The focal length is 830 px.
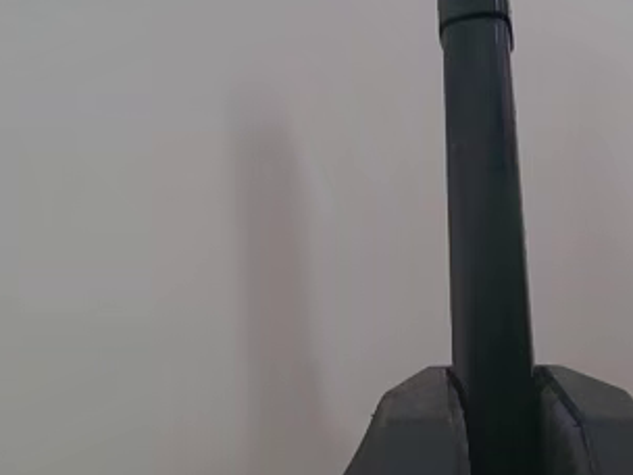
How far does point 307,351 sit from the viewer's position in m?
0.166

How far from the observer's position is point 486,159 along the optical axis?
3.93 inches

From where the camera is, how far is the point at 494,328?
0.296 ft

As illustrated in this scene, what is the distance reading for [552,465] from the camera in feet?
0.255

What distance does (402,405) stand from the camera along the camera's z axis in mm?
79

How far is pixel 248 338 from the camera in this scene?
169 mm

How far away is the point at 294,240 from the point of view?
18.6 centimetres

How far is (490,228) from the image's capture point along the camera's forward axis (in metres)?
0.096

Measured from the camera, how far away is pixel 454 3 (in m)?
0.111
